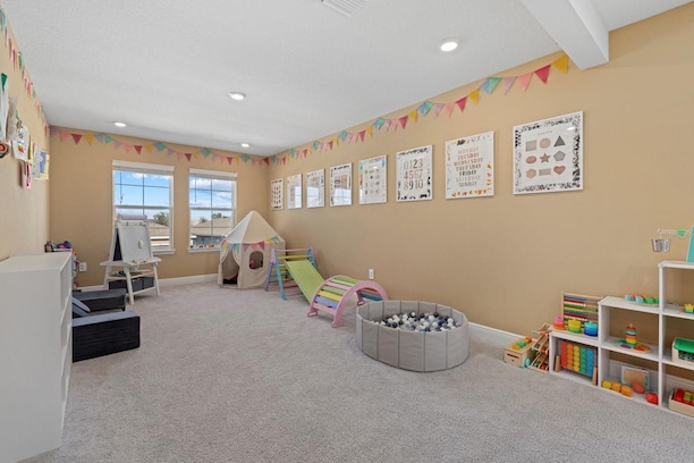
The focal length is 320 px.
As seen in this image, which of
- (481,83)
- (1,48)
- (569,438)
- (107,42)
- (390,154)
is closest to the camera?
(569,438)

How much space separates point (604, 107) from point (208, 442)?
335 cm

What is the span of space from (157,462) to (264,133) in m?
4.32

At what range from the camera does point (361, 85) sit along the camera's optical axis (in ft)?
10.6

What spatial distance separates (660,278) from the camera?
194 cm

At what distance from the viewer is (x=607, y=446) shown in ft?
5.30

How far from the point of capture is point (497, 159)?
2.98m

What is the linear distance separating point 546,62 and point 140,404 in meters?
3.87

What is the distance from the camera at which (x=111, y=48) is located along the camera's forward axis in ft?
8.25

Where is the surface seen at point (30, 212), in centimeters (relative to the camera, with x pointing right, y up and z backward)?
(-293, 17, -293)

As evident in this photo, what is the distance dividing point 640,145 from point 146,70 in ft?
13.0

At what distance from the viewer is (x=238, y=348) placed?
110 inches

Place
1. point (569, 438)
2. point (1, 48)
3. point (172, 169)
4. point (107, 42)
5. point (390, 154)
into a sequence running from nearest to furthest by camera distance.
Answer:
point (569, 438) < point (1, 48) < point (107, 42) < point (390, 154) < point (172, 169)

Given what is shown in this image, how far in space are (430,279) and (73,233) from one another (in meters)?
5.11

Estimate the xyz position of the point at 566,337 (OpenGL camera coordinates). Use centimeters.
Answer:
(157, -76, -230)

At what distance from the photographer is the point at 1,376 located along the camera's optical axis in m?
1.46

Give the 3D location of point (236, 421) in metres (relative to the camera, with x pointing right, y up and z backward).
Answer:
(-0.62, -1.07, -1.78)

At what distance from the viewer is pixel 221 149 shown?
5.99 meters

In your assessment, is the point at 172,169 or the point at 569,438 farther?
the point at 172,169

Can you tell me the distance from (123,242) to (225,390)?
3507mm

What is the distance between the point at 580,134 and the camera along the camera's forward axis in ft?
8.17

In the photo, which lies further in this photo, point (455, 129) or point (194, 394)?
point (455, 129)

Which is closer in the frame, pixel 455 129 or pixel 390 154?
pixel 455 129
